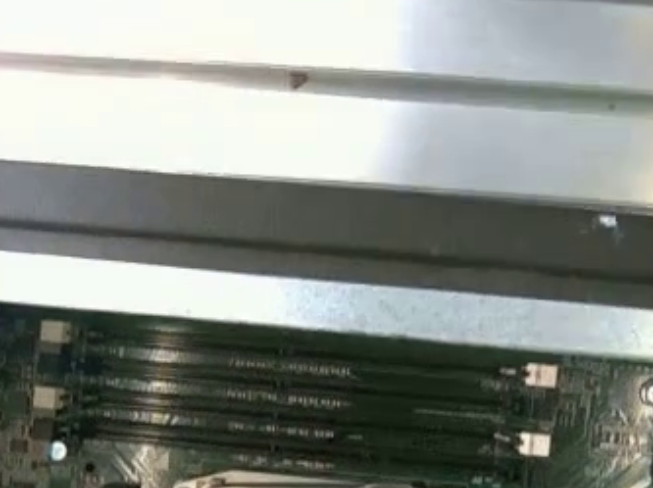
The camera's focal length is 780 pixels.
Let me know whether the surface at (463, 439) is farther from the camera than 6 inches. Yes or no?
Yes.
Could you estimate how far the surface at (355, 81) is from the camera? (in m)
Roughly 0.288 metres.
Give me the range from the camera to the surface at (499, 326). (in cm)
Roughly 10.0 centimetres.
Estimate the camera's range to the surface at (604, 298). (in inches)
Roughly 3.9 inches.
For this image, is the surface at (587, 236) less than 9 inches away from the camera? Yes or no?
Yes.
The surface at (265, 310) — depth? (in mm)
Roughly 102 millimetres.
